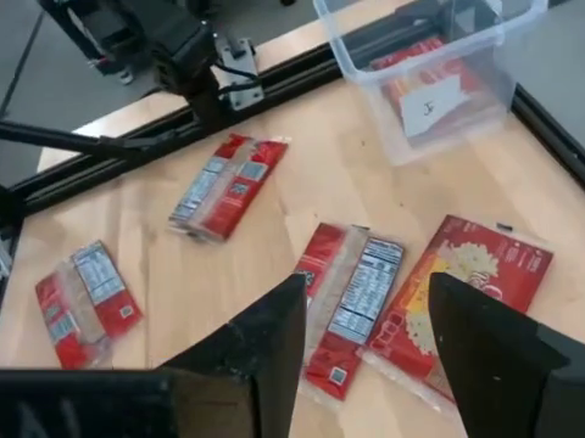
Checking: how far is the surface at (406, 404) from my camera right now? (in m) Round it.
Approx. 0.32 metres.

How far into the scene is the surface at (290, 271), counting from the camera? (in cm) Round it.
Approx. 44 centimetres.

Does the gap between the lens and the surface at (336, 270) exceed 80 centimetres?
No.

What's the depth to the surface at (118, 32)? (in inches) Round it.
Approx. 99 inches.

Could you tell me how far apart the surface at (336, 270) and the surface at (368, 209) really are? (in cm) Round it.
Approx. 9 centimetres.

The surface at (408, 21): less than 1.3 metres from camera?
Yes.

